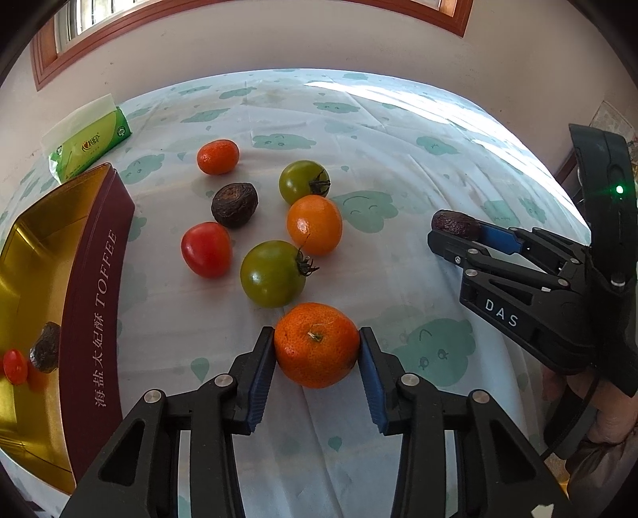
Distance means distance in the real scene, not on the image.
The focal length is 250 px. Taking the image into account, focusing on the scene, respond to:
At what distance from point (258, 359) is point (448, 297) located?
133 millimetres

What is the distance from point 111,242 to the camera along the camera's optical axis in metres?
0.13

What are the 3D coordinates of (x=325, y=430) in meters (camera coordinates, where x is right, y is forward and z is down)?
(0.004, 0.108, 0.083)

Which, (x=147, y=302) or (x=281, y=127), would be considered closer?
(x=147, y=302)

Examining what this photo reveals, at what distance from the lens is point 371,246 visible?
0.17 meters

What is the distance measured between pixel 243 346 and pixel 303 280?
5.0 cm

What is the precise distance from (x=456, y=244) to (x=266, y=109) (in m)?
0.29

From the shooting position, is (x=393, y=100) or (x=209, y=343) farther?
(x=393, y=100)

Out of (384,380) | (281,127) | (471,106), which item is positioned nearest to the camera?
(384,380)

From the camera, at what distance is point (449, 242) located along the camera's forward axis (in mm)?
153

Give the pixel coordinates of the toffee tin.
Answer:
[95, 287]

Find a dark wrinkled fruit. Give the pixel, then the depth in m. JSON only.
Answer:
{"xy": [234, 204], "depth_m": 0.152}

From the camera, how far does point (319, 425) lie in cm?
11.0

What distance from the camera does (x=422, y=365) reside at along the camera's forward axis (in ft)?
0.43

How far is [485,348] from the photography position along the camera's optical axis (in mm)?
136

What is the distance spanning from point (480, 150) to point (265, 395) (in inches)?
16.91

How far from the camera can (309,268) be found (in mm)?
127

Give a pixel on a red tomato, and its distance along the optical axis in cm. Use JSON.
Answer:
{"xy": [206, 249], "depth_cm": 13.0}

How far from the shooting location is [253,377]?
3.08 inches

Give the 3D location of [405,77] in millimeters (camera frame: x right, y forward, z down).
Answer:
(311, 624, -683)
